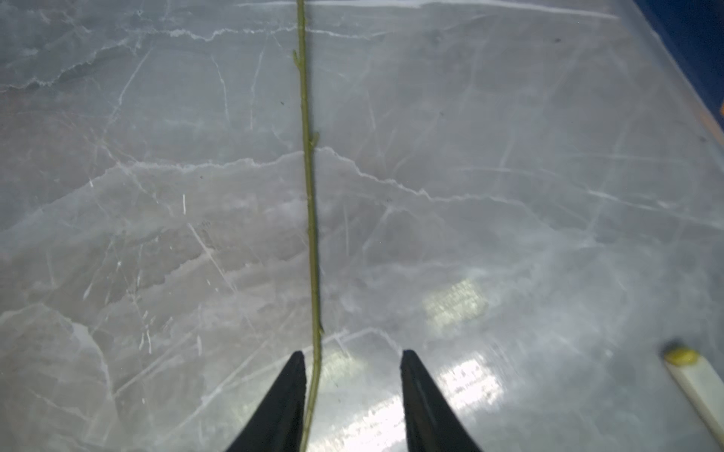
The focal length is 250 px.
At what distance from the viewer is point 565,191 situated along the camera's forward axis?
14.1 cm

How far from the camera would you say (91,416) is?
16.2 centimetres

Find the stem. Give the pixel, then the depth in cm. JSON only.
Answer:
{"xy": [309, 196], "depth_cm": 15.4}

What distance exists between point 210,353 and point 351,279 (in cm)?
9.8

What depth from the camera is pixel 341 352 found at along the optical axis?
148mm

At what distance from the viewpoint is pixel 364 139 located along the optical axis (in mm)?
154

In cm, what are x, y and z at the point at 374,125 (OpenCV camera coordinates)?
(1.3, -5.3, 15.4)

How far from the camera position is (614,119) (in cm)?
14.1

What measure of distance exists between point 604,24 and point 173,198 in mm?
276

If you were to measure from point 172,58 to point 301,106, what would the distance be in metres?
0.10

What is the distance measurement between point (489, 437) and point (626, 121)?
0.18 m

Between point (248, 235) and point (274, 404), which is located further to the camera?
point (248, 235)

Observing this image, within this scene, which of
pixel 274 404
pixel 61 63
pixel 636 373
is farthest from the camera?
pixel 61 63

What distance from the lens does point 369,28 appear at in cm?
15.8

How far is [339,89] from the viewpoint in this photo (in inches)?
6.21

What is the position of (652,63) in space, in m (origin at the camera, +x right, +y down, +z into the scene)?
(0.166, -0.080, 0.141)

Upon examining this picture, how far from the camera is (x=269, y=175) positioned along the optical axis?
0.522ft

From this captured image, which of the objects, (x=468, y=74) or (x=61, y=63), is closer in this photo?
(x=468, y=74)
